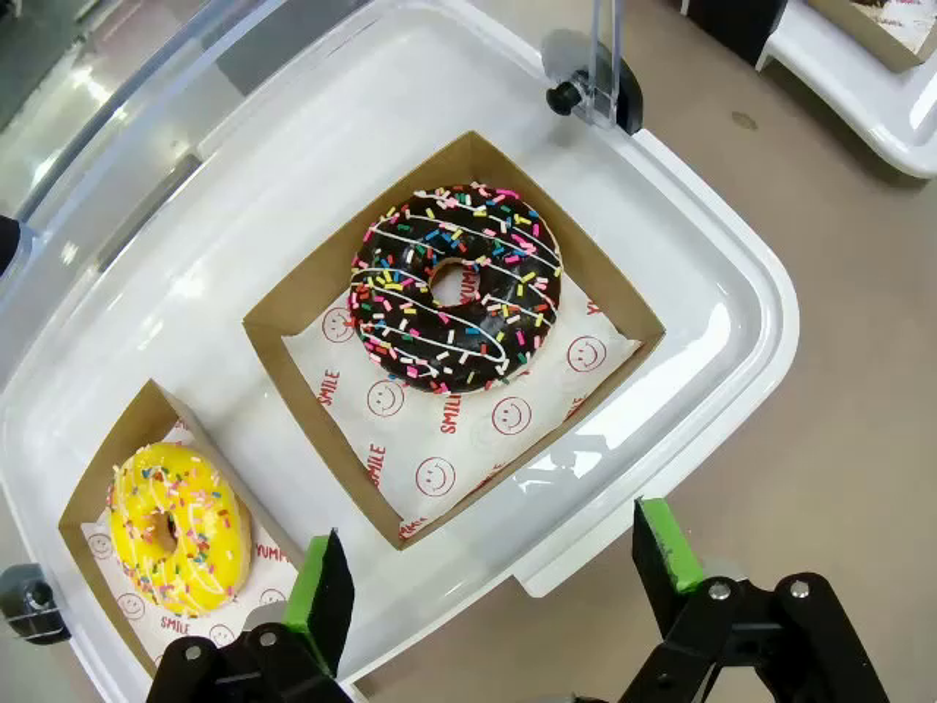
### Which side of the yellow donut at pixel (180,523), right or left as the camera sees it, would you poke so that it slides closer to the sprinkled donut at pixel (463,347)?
left

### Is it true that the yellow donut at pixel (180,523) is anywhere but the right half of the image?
yes

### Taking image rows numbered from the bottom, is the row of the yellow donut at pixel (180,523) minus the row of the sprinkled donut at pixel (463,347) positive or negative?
negative

